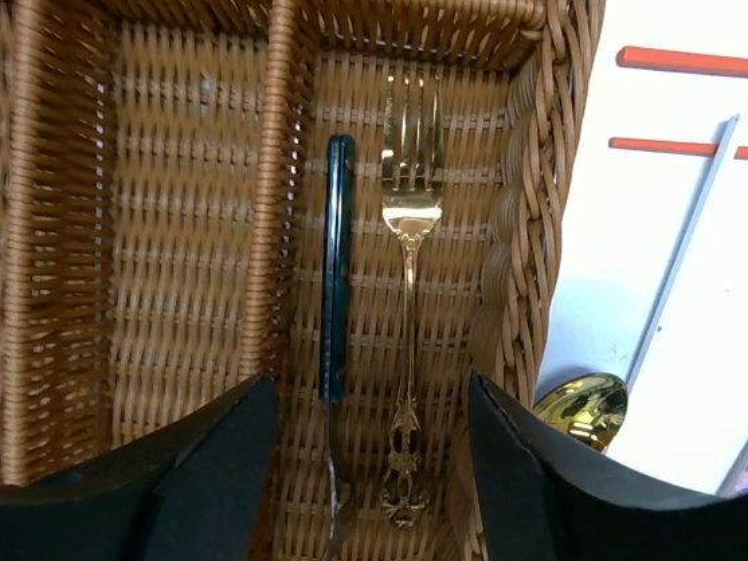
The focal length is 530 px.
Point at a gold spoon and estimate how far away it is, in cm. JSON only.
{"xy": [583, 407], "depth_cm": 23.3}
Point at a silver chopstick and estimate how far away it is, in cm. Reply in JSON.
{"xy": [688, 239], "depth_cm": 24.4}
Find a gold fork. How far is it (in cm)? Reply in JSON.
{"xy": [408, 254], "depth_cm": 23.7}
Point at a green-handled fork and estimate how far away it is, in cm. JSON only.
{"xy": [336, 279], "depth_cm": 23.3}
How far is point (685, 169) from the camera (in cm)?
23.8
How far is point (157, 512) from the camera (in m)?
0.07
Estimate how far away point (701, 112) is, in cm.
23.3
